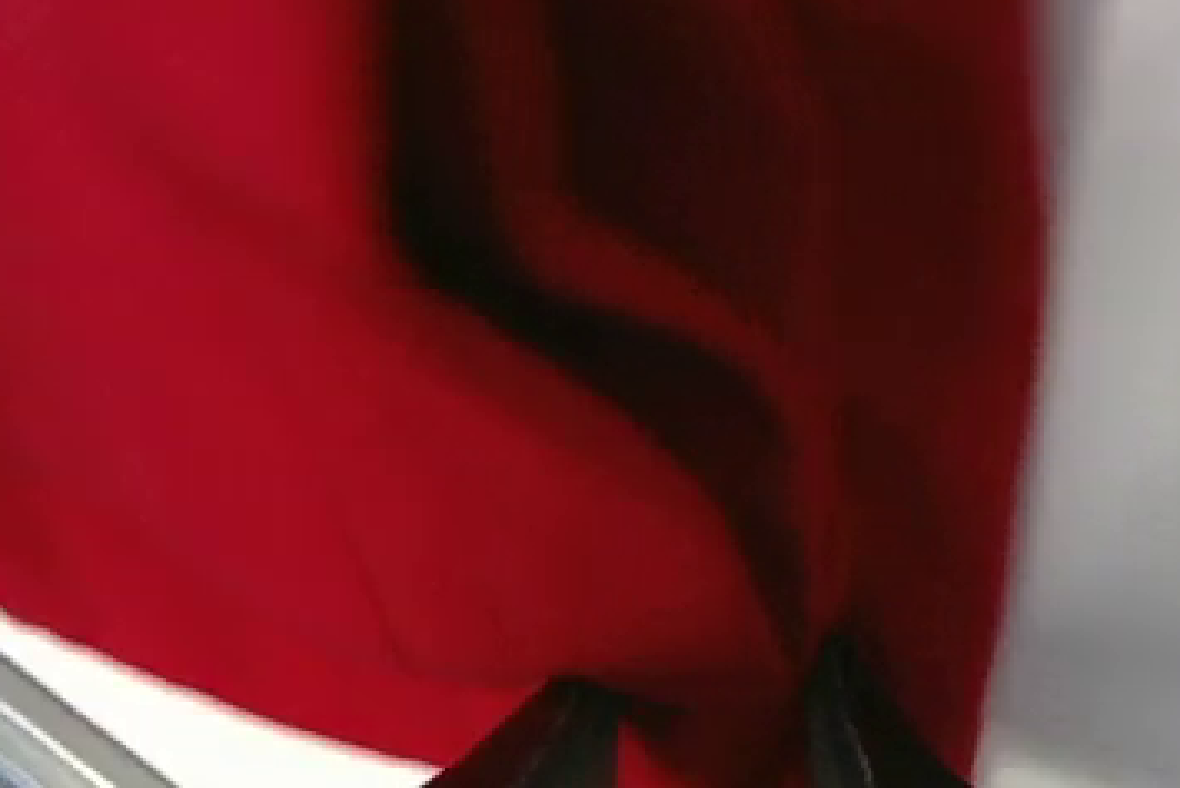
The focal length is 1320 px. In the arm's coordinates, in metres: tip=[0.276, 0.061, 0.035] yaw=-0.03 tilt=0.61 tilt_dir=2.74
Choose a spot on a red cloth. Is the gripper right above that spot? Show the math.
Red cloth: at (363, 201)
Going straight down, the gripper lands at: (711, 681)
Error right in the picture: about -0.034 m
Error up in the picture: about 0.053 m
Picture right, in the arm's axes = (cos(yaw), sin(yaw)) = (cos(-0.03), sin(-0.03)) = (1.000, -0.030)
Picture up, in the arm's axes = (-sin(yaw), cos(yaw)) = (0.030, 1.000)
Move = error right * picture right + error up * picture up = -0.034 * (1.000, -0.030) + 0.053 * (0.030, 1.000) = (-0.032, 0.054) m
New position = tip + move = (0.276, 0.061) + (-0.032, 0.054) = (0.244, 0.115) m
Distance to move = sqrt((-0.032)^2 + 0.054^2) = 0.063 m
Lined up (within 0.02 m)? 0.063 >= 0.02, so no
